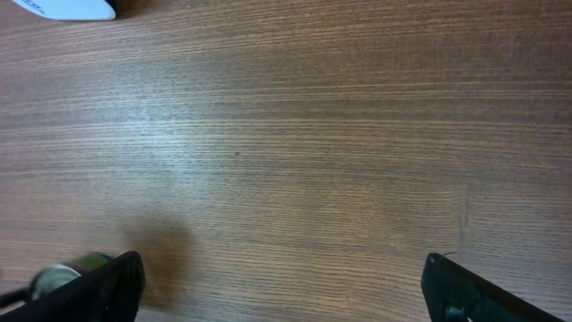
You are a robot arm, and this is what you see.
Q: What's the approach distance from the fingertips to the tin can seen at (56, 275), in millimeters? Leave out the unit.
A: 110
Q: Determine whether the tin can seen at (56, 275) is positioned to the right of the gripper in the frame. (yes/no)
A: No
